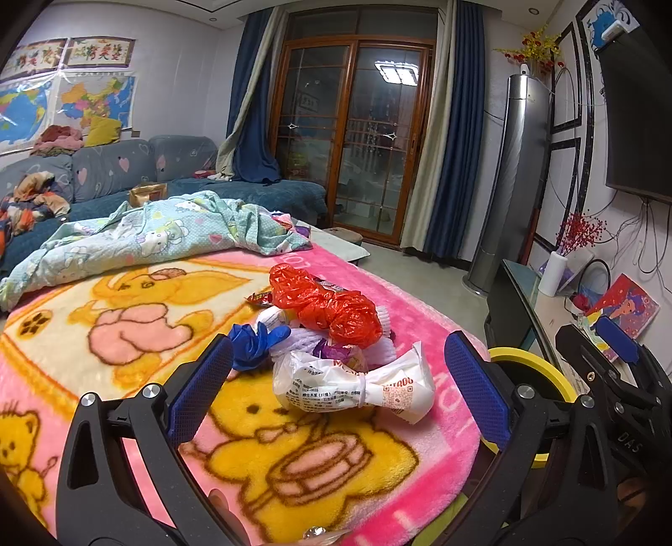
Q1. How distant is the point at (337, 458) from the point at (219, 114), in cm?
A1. 347.4 centimeters

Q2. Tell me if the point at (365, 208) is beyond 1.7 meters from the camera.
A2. Yes

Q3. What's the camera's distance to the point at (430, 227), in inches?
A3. 80.6 inches

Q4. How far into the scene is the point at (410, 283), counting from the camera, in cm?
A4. 181.2 centimeters

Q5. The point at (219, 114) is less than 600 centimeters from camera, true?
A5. Yes

